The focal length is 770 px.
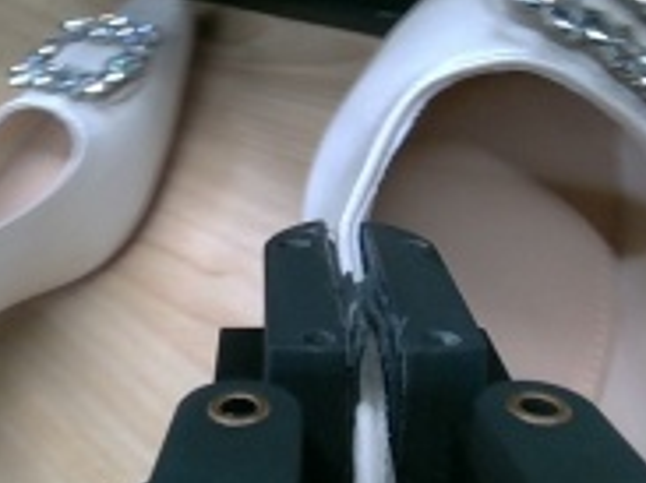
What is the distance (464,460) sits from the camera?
75 millimetres

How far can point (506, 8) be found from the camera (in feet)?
0.45

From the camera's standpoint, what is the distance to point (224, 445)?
0.216ft

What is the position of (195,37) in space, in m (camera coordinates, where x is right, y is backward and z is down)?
(-0.053, -0.314, -0.084)

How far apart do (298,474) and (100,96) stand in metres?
0.22

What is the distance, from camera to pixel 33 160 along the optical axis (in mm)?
298

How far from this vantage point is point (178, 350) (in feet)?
0.81

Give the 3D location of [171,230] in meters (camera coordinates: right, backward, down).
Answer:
(-0.055, -0.273, -0.004)

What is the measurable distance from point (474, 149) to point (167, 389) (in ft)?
0.42

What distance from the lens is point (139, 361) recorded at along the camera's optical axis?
25.3 cm

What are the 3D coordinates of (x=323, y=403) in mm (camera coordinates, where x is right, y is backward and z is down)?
(0, -78, 16)

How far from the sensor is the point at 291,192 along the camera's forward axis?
0.852 feet

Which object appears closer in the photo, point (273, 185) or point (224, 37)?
point (273, 185)

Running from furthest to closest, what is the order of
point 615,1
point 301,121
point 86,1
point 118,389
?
point 86,1 > point 301,121 > point 118,389 > point 615,1

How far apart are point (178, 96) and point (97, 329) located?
90mm

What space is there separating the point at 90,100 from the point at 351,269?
18.0 cm

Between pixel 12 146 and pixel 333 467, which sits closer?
pixel 333 467

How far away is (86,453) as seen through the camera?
0.24 meters

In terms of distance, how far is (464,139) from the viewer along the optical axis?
174 millimetres

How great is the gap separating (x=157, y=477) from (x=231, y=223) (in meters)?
0.20

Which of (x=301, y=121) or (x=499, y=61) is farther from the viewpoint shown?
(x=301, y=121)

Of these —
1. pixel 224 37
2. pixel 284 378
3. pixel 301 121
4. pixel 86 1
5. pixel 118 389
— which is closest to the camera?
pixel 284 378

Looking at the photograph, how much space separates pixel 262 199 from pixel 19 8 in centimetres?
20.5
